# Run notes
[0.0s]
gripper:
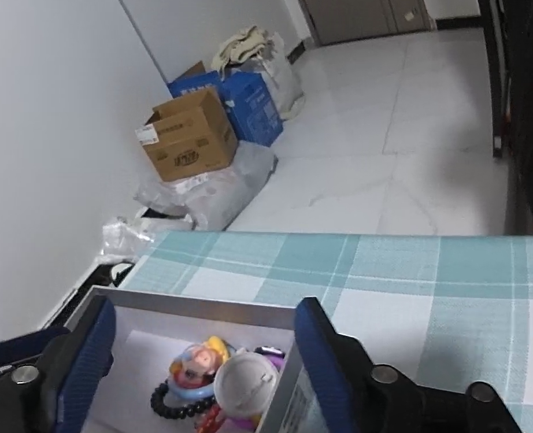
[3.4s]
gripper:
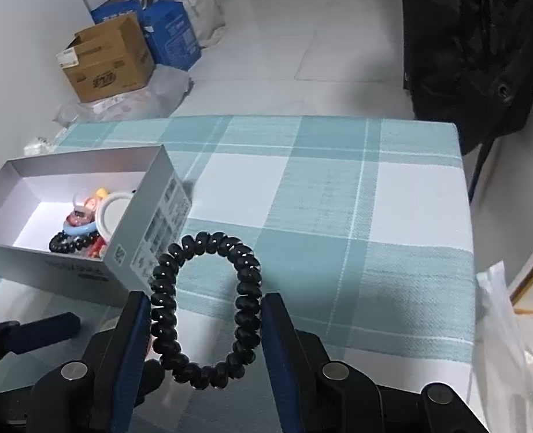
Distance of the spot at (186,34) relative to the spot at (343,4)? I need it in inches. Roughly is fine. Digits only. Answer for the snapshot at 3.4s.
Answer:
33
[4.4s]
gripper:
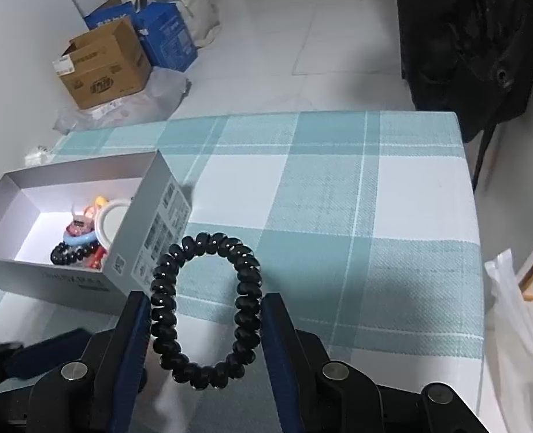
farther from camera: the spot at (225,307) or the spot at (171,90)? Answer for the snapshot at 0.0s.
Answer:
spot at (171,90)
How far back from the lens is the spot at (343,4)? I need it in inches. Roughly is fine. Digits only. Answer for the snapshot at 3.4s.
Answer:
61
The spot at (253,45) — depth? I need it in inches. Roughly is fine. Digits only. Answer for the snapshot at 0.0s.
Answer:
50
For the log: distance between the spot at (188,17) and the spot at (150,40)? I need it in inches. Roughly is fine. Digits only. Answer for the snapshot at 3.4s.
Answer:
10
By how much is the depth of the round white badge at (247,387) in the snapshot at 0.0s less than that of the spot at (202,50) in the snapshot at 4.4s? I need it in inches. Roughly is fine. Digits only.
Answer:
49
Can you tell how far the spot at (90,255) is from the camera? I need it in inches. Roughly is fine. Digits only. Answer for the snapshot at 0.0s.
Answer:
40
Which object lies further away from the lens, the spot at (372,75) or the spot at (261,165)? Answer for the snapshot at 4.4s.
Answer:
spot at (372,75)
